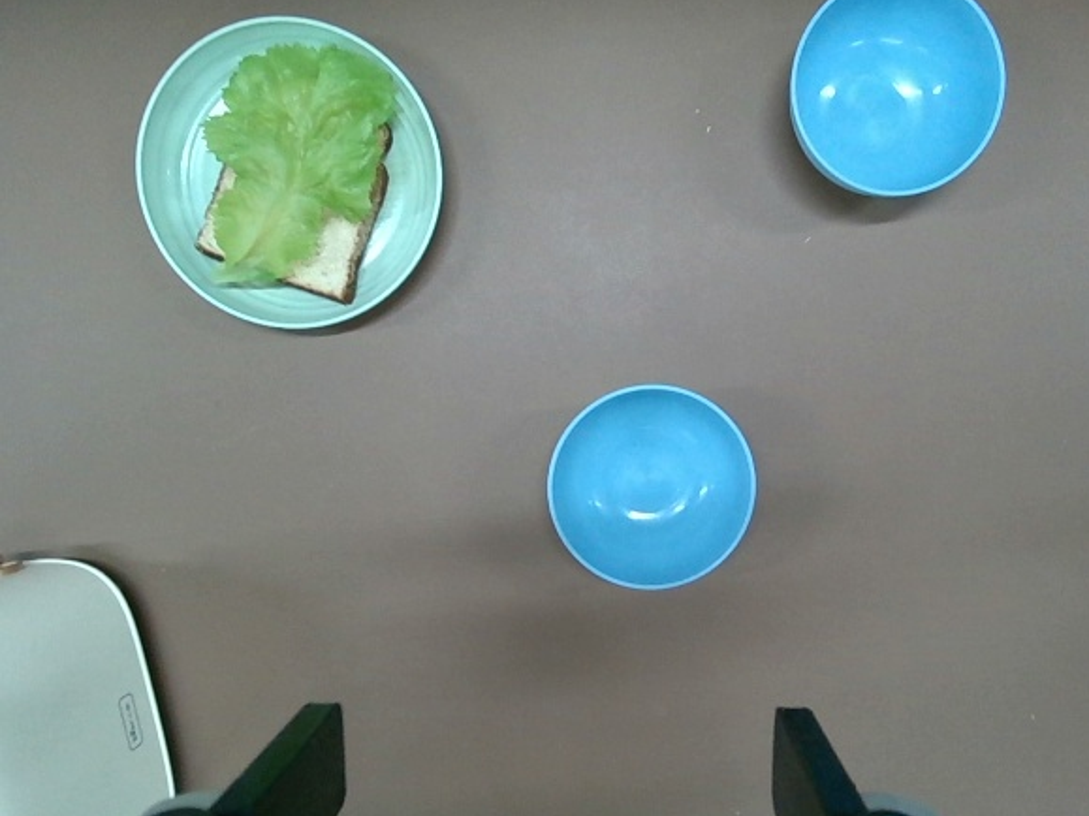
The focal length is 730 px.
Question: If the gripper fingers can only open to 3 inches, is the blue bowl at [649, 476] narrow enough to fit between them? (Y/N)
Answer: N

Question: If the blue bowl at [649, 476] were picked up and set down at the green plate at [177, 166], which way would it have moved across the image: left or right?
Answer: left

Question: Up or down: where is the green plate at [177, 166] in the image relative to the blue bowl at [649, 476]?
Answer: up

